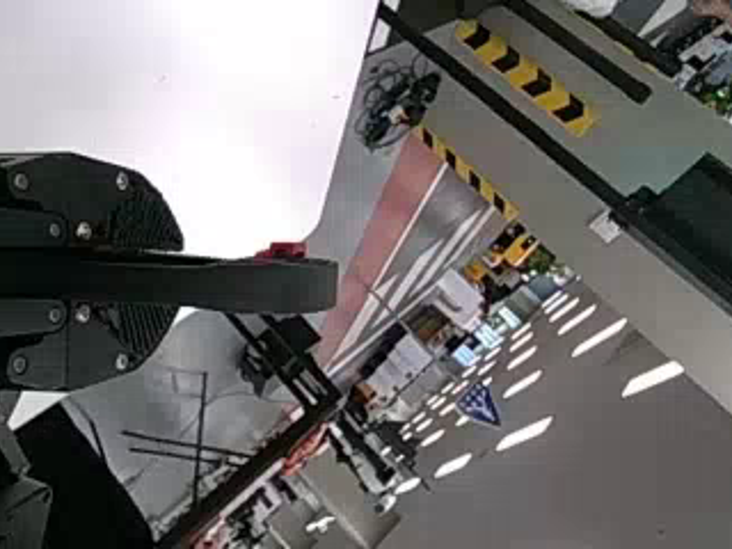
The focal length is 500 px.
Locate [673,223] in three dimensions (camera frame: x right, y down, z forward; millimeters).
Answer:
(904, -152, 1506)

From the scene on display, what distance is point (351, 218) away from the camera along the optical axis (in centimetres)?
349.3

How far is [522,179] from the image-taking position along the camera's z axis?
102.92 inches

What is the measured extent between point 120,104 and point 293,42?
18.0 centimetres

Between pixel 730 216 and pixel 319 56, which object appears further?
pixel 730 216

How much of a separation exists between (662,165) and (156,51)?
95.50 inches

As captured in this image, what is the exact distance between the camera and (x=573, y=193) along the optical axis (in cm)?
247.7

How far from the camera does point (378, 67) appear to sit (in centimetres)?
217.6

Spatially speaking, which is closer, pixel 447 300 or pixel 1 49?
pixel 1 49

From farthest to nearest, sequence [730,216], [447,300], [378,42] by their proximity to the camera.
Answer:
1. [447,300]
2. [378,42]
3. [730,216]

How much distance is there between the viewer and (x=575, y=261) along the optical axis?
8.714 ft

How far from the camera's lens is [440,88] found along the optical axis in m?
2.676

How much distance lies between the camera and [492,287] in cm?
744.7

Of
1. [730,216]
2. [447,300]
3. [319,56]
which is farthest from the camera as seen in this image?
[447,300]

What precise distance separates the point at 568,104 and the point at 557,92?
0.075m

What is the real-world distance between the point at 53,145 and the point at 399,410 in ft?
23.463

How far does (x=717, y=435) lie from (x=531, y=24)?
2.787 metres

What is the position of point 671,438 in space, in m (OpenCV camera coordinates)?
(2.078, 1.118, 3.490)

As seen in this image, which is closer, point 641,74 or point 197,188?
point 197,188

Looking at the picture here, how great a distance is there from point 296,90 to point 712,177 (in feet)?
4.627

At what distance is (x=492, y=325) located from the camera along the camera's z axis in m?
7.411

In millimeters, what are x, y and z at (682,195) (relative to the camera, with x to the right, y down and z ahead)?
(925, -232, 1497)

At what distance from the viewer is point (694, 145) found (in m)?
2.298
